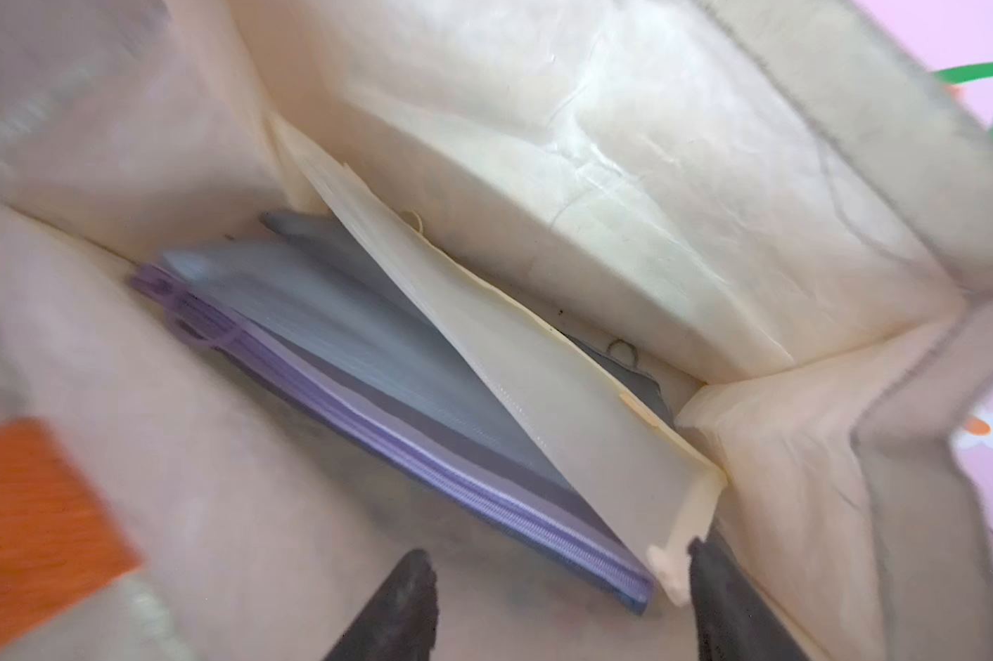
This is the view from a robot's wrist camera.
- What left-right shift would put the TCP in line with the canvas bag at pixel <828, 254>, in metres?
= 0.098 right
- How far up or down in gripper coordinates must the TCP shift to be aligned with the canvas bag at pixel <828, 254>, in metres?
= 0.027 up
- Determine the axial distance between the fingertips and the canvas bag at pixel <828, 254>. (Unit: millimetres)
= 103
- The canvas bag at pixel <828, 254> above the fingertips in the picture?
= yes
